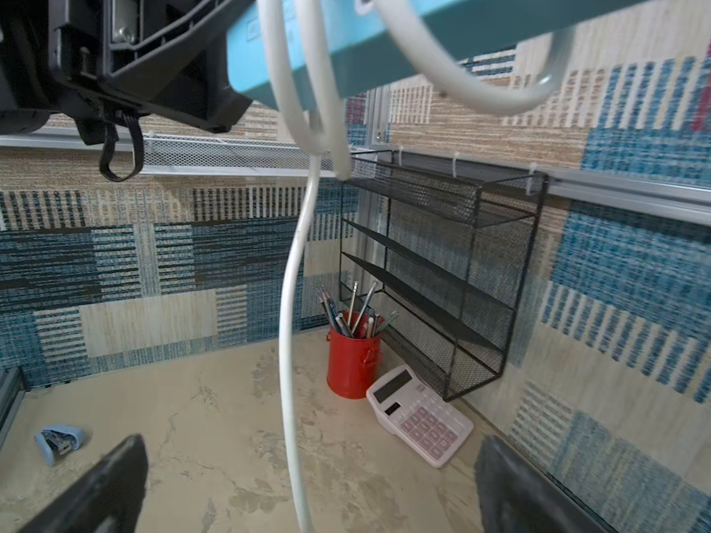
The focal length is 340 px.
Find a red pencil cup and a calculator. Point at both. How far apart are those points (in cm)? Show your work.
Red pencil cup: pixel (354, 354), depth ≈ 57.4 cm
Calculator: pixel (414, 413), depth ≈ 55.2 cm
Offset in the image plane ≈ 12.7 cm
Depth offset = 57.4 - 55.2 = 2.2 cm
Total distance = √(offset in the image plane² + depth offset²) = √(12.7² + 2.2²) = 12.9 cm
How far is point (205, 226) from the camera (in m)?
0.697
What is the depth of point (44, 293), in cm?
61.9
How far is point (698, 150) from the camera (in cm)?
33.5
